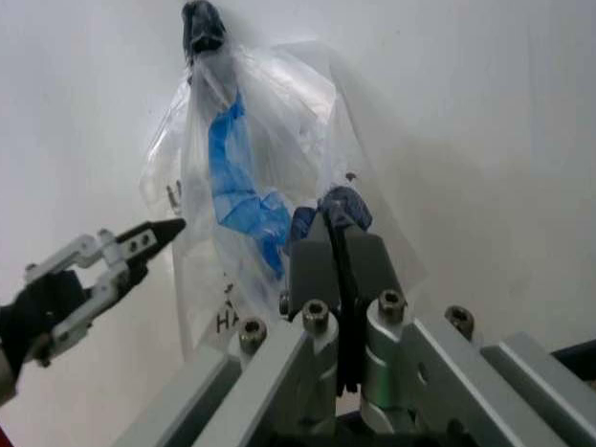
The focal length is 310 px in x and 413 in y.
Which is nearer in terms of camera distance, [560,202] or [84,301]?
[84,301]

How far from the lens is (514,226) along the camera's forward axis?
449 mm

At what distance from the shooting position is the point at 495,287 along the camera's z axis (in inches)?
18.74

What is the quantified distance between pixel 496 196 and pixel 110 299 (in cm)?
47.7

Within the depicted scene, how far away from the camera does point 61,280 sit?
0.669 ft

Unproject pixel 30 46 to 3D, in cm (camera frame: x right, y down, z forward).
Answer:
(-41.8, -20.7, 48.2)

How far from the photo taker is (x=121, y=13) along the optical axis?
45.1 cm

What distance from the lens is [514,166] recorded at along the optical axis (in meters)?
0.429

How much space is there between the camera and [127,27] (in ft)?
1.493

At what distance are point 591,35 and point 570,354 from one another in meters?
0.347

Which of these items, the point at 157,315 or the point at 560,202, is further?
the point at 157,315

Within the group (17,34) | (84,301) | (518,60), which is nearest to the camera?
(84,301)

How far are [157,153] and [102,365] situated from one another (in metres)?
0.391

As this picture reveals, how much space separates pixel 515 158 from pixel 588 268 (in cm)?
17.3

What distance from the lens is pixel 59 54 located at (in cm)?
47.9

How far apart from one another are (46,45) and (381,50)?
50.6 centimetres

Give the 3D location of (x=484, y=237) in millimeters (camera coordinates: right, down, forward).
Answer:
(276, 16, 459)

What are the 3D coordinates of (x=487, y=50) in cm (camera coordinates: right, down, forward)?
(24.4, -16.8, 40.0)

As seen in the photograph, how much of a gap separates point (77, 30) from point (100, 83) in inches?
2.46

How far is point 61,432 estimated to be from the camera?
70.1cm

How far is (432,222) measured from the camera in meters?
0.463

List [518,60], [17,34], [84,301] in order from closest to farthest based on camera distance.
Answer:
1. [84,301]
2. [518,60]
3. [17,34]

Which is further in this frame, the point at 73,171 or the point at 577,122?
the point at 73,171
